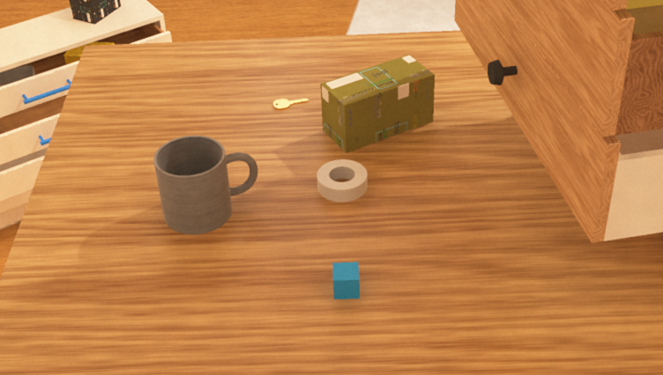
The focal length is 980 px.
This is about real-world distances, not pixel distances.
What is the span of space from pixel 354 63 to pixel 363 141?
212 mm

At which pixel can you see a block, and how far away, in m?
(346, 280), 1.036 m

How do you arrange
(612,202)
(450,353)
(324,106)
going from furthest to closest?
(324,106), (450,353), (612,202)

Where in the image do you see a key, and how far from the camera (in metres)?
(286,103), 1.356 metres

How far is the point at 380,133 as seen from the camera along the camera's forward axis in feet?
4.18

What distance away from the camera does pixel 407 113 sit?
4.204 ft

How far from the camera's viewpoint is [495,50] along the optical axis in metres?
1.11

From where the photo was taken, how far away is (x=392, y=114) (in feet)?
4.16

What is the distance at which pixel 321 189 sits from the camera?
1190 mm

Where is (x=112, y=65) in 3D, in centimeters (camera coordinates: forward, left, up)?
(146.1, 32.8, 18.3)

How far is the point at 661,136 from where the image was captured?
3.427ft

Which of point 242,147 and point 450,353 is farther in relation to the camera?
point 242,147

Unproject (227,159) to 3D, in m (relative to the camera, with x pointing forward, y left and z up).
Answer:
(1.140, 0.121, 0.032)

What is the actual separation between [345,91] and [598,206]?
1.450ft

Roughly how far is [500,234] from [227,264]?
31.4 cm

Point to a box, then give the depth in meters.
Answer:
(377, 102), 1.243 meters

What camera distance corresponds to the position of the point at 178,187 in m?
1.10

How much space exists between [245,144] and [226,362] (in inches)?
14.93

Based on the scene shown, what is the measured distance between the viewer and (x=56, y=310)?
105.4 cm

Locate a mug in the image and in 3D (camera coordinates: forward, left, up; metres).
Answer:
[199,192], at (1.110, 0.150, -0.006)
